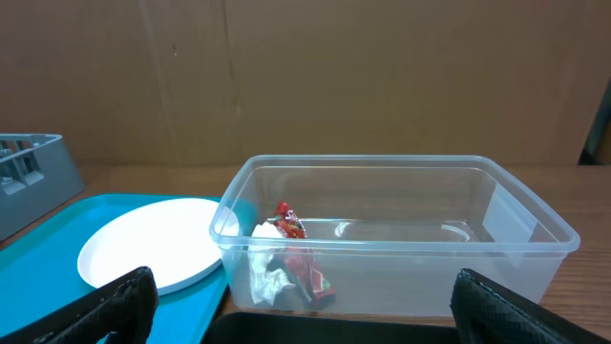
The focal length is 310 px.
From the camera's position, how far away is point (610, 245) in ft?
1.233

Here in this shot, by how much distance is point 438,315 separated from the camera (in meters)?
0.292

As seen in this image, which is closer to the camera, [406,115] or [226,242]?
[226,242]

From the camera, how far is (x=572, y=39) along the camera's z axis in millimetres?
496

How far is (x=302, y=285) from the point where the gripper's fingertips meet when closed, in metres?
0.202

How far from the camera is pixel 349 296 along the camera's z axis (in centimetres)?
28.8

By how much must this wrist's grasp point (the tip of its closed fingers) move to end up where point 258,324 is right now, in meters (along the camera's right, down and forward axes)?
(-0.037, 0.093, 0.161)

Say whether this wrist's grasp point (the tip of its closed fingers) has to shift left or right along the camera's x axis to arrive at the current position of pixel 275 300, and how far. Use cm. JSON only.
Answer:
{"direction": "left", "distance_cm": 2.6}

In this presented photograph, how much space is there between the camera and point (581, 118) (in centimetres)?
54.9

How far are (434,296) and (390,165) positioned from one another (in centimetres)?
17.6

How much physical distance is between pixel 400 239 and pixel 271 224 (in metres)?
0.172

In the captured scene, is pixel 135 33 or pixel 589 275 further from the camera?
pixel 135 33

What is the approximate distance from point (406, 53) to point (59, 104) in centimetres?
67.3

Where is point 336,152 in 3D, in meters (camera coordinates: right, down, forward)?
(0.067, -0.037, 0.615)

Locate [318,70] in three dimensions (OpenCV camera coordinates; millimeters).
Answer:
(28, -178, 549)

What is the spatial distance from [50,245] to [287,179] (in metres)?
0.332

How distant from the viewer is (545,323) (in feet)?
0.202

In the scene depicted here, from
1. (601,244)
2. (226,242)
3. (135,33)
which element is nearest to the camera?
(226,242)

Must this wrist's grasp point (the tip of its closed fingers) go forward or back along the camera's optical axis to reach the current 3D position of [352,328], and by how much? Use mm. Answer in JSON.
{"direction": "forward", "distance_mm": 148}

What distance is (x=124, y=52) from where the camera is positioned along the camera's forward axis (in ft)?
1.832

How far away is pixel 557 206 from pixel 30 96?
3.145 feet

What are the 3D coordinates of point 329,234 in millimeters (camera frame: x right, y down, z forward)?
(37, 86, 419)

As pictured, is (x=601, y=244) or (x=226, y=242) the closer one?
(x=226, y=242)

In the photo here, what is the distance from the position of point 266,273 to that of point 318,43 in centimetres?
40.1

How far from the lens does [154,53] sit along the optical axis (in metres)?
0.556

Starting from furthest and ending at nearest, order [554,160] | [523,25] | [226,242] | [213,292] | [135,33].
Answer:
[554,160], [135,33], [523,25], [213,292], [226,242]

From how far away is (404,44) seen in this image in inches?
20.44
